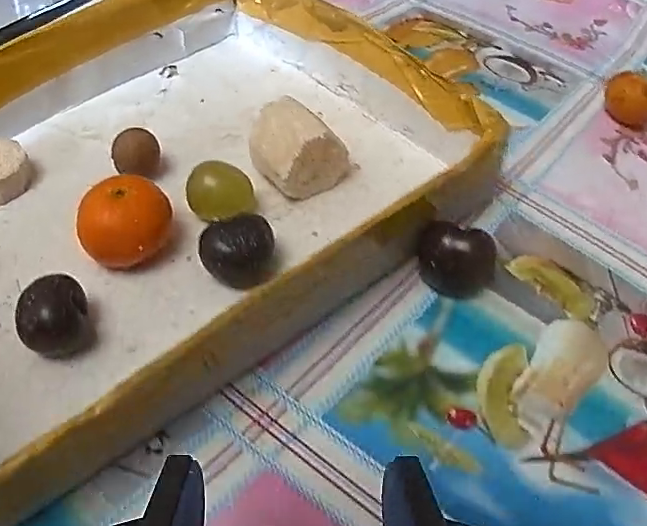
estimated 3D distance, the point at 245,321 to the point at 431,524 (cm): 8.6
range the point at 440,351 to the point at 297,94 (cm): 15.3
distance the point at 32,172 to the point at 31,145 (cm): 2.2
